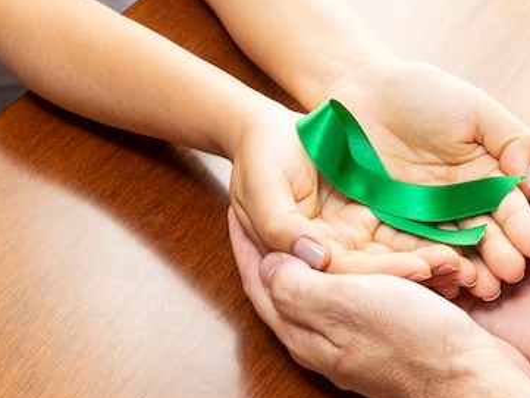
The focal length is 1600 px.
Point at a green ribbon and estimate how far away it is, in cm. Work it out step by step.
Pixel: (386, 191)
Edges: (295, 127), (483, 226)
Apparent span = √((483 - 295)² + (226 - 127)²) = 212 px
Physical span ≈ 11.5 cm
Distance from the camera = focal length × physical span / apparent span = 1600 × 11.5 / 212 = 86.8 cm
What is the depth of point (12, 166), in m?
0.90
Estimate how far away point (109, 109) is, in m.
0.91
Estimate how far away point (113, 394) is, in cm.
80.2
